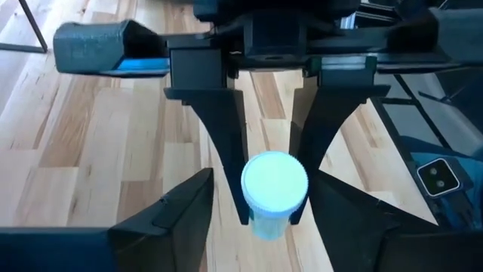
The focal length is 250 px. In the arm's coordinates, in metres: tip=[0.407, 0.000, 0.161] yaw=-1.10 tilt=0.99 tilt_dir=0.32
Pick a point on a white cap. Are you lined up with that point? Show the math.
White cap: pixel (274, 174)
Spot straight below the gripper: (265, 180)
Gap right in the image: about -0.001 m
Gap up in the image: about -0.004 m
Image right, in the arm's axes = (cos(yaw), sin(yaw)) = (cos(-1.10), sin(-1.10)) = (0.454, -0.891)
Image up, in the arm's axes = (-sin(yaw), cos(yaw)) = (0.891, 0.454)
Move = gap right * image right + gap up * image up = -0.001 * (0.454, -0.891) + (-0.004) * (0.891, 0.454) = (-0.004, -0.001) m
Goal = tip + move = (0.407, 0.000) + (-0.004, -0.001) = (0.403, -0.001) m
Length of the move = sqrt((-0.004)^2 + (-0.001)^2) = 0.004 m
Lined up (within 0.02 m)? 0.004 < 0.02, so yes
